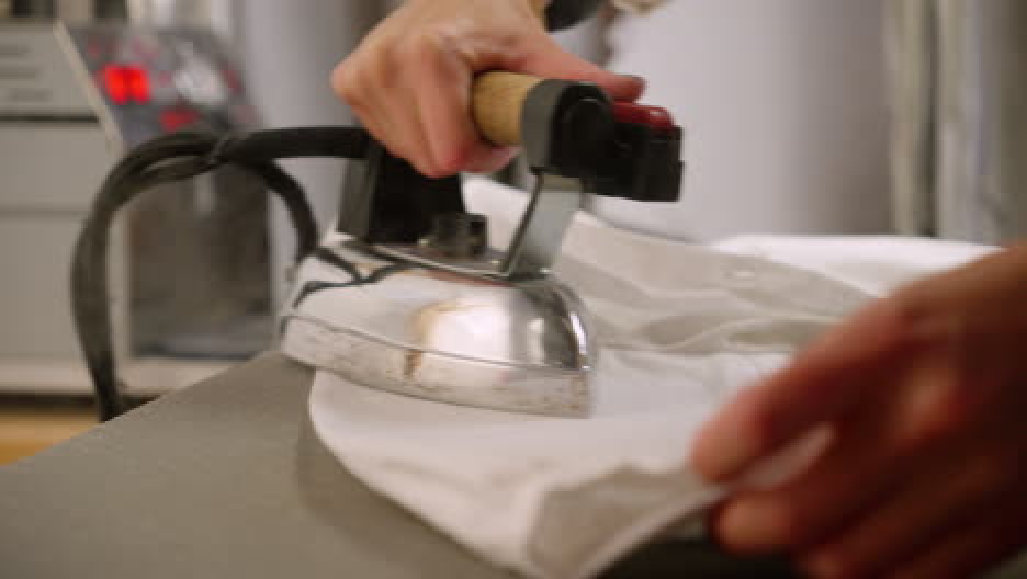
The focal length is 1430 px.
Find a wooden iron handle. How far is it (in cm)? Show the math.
Pixel: (501, 104)
Opposite edges: (492, 141), (508, 73)
Size in the image = sqrt((508 - 492)^2 + (141 - 73)^2) = 70 px
True size: about 3.4 cm
Distance = focal length * true size / size in the image = 1430 * 3.4 / 70 = 69.5 cm
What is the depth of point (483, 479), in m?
0.523
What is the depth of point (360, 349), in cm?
69.3
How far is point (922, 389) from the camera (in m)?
0.455
